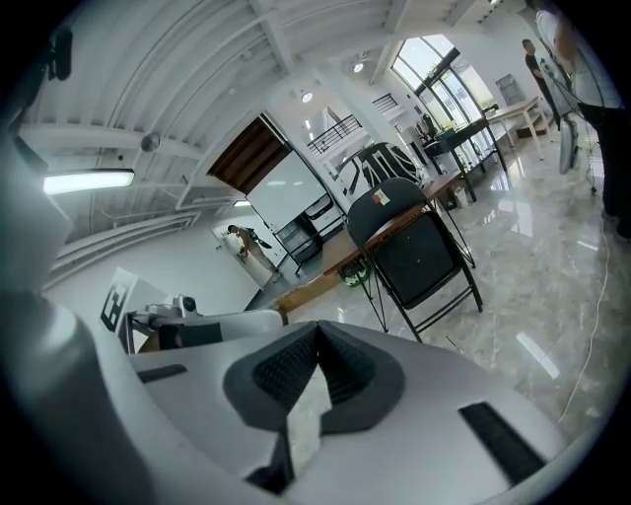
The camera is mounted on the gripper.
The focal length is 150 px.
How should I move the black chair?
Hold it firmly by its frame and lift it clear of the table, keeping fingers away from the hinges.
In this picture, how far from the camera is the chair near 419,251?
About 0.69 meters from the camera.
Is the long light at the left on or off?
The long light at the left is on.
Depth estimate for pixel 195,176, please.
Roughly 1.84 meters.
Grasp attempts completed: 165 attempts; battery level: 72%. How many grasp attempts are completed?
165 attempts
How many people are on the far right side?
There are two people on the far right side.
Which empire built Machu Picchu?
The Inca Empire
